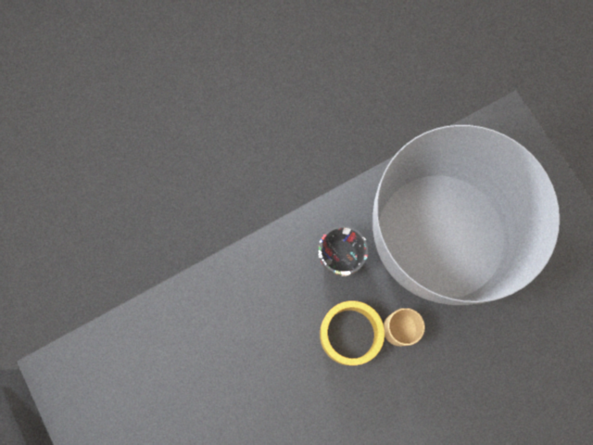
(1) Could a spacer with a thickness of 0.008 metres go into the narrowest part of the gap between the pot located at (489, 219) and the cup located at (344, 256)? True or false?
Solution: true
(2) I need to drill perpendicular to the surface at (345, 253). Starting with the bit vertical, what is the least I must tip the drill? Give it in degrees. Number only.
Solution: 0
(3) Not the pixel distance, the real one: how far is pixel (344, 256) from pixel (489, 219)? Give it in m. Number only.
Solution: 0.243
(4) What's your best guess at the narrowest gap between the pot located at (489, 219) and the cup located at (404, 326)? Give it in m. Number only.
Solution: 0.022
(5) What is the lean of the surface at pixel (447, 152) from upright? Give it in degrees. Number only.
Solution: 8
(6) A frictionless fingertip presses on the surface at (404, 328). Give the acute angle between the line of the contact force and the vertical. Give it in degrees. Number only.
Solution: 0
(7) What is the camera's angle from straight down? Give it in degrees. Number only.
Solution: 14
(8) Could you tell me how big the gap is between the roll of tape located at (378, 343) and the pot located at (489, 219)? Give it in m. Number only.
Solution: 0.055
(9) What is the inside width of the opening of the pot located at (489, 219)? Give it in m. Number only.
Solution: 0.245
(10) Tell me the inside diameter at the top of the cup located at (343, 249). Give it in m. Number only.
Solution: 0.068
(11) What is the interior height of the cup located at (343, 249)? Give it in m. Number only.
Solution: 0.055
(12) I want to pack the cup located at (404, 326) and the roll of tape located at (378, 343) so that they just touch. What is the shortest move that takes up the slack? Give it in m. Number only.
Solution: 0.006
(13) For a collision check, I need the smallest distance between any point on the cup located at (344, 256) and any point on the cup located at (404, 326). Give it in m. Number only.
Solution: 0.082
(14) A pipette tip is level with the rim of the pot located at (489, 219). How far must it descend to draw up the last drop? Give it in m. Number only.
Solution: 0.160
